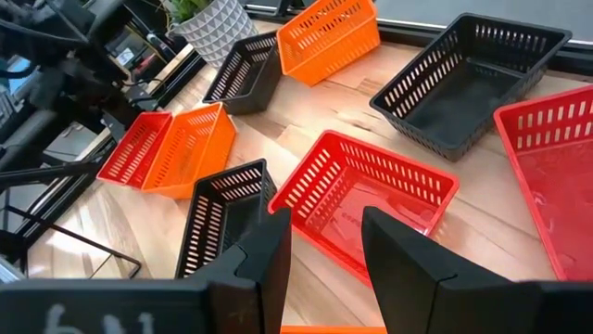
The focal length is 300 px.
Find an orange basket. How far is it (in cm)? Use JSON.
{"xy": [192, 154], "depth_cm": 54.1}
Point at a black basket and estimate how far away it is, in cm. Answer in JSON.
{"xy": [480, 65], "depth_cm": 36.1}
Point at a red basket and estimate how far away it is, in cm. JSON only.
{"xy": [350, 175], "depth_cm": 36.3}
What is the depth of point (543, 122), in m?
0.263
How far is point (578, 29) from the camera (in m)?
0.318
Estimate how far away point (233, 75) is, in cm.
57.6
